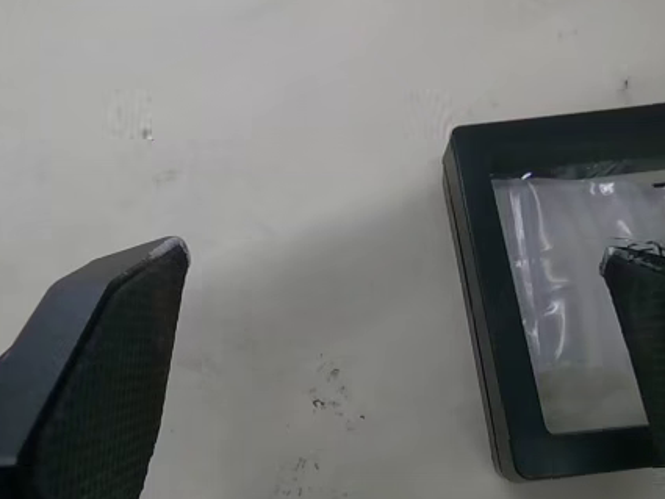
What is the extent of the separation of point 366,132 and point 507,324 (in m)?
0.058

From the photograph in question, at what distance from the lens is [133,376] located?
7.8 centimetres

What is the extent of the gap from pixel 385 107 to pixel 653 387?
0.086 m

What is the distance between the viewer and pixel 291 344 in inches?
5.04

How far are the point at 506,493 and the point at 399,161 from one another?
0.072m

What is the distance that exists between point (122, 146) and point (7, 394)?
0.097m

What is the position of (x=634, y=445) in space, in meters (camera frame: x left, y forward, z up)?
(-0.050, 0.101, -0.033)

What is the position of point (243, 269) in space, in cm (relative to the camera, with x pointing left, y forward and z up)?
(1.9, 13.4, -0.4)

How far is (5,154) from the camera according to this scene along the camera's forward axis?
0.149 m

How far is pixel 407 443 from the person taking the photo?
12.0 cm

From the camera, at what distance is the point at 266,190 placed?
0.140m

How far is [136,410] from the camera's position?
79 mm

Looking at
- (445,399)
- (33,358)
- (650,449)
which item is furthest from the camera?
(445,399)

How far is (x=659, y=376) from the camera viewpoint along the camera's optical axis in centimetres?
8.6

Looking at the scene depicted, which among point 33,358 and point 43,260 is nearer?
point 33,358

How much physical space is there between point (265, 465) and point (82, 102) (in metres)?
0.099

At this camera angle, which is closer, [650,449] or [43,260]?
[650,449]

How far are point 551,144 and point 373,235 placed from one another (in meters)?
0.042

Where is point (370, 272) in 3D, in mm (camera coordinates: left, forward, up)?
(-8, 131, -5)

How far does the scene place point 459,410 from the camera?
120mm

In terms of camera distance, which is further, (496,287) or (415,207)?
(415,207)

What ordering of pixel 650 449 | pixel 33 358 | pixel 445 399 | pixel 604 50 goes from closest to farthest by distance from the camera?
pixel 33 358
pixel 650 449
pixel 445 399
pixel 604 50

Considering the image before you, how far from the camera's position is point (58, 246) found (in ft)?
0.458
